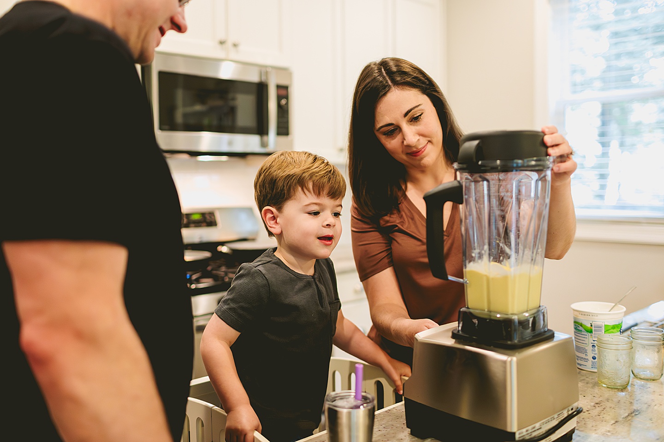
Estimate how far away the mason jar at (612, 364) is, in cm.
103.8
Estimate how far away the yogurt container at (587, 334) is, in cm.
117.0
